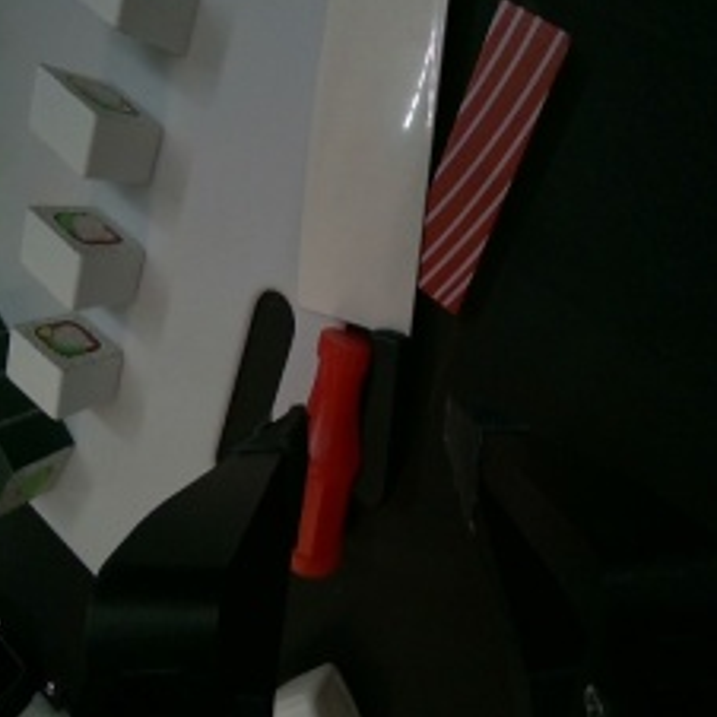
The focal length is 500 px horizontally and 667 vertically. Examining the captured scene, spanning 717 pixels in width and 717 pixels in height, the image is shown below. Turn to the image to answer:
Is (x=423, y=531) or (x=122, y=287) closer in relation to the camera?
(x=423, y=531)

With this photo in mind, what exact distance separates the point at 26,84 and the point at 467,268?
0.24m

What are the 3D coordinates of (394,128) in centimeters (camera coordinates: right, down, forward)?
(1.3, -6.3, 18.1)

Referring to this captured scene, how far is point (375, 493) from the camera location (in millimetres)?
192

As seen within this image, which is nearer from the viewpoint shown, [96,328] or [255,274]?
[255,274]

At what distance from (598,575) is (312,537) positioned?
12.7 centimetres

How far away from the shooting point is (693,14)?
0.476ft

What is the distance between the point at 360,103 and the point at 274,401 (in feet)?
0.33

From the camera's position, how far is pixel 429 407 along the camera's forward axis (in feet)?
0.64

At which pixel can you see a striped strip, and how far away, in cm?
(493, 157), 16.3 cm

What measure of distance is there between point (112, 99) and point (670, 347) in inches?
8.83

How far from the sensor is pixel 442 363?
0.624 feet

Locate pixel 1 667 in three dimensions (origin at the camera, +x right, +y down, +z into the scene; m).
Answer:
(-0.238, 0.155, 0.327)

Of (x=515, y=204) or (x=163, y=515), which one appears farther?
(x=515, y=204)

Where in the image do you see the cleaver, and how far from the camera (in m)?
(353,341), 0.188 m

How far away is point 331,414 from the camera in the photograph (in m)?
0.19

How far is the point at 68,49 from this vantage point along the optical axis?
0.24 meters

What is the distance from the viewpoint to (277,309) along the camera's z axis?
0.21m

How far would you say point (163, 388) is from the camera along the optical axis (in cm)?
24.5
